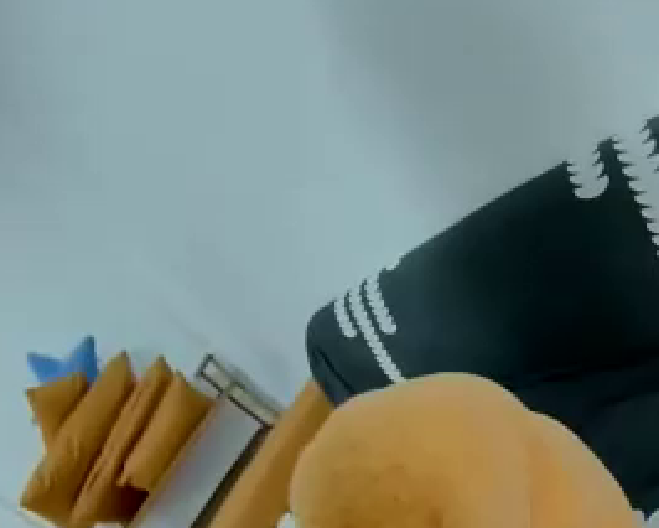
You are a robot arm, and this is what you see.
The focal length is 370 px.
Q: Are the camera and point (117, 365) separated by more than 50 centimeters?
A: Yes
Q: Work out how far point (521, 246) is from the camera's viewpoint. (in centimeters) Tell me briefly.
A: From the lens, point (521, 246) is about 50.1 centimeters away.
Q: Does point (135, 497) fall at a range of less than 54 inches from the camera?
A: Yes
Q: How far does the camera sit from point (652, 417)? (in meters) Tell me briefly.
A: From the viewpoint of this photo, point (652, 417) is 0.303 meters away.
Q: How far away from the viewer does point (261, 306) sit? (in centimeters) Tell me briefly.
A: The range from the camera to point (261, 306) is 115.6 centimeters.
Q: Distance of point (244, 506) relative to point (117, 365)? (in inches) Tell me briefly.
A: A straight line from point (117, 365) to point (244, 506) would be 25.5 inches long.
